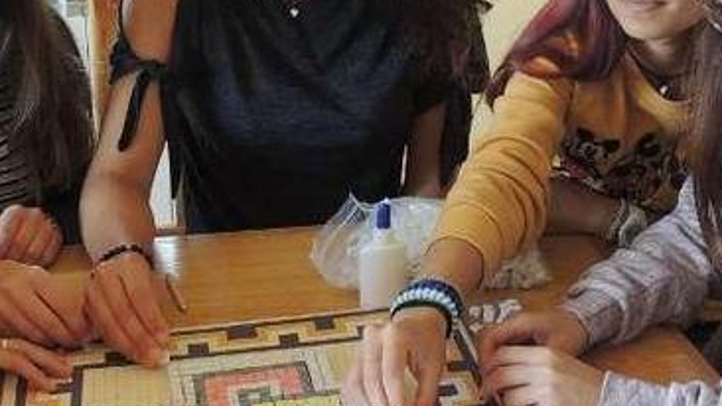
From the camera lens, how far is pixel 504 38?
10.6 ft

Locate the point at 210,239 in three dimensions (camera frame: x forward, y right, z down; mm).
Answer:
(1565, -183, 44)

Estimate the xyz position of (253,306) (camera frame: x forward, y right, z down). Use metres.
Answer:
(1.37, -0.11, 0.11)

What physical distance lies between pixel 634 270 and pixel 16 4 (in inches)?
34.2

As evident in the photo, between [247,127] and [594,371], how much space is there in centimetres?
76

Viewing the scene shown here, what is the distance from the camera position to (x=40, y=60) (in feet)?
5.47

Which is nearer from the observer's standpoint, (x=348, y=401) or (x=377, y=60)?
(x=348, y=401)

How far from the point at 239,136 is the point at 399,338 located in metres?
0.67

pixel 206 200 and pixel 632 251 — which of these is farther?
pixel 206 200

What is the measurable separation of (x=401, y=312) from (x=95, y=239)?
0.46 m

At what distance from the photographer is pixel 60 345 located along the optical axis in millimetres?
1286

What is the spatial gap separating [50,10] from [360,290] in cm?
66

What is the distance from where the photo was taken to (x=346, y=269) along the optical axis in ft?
4.73

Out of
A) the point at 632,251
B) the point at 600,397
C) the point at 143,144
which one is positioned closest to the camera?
the point at 600,397

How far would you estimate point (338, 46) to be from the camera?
5.78 ft

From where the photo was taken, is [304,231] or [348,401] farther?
[304,231]

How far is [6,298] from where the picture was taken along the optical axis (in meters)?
1.31

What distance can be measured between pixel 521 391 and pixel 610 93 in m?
0.57

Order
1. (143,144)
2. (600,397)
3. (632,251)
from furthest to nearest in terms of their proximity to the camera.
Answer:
(143,144), (632,251), (600,397)

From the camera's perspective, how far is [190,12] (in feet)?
5.67

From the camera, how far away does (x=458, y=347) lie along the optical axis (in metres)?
1.27

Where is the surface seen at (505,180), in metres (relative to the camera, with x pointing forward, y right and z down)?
(1.45, 0.17, -0.03)

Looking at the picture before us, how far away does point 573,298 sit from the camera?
52.5 inches
